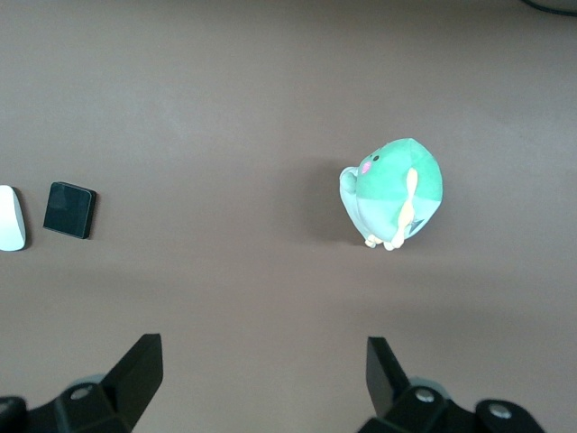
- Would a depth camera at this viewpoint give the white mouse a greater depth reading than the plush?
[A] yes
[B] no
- A
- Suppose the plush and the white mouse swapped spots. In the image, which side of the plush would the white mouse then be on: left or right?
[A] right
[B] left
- A
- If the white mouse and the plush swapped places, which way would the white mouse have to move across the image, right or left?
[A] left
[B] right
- B
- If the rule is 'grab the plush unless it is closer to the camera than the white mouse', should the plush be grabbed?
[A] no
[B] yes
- A
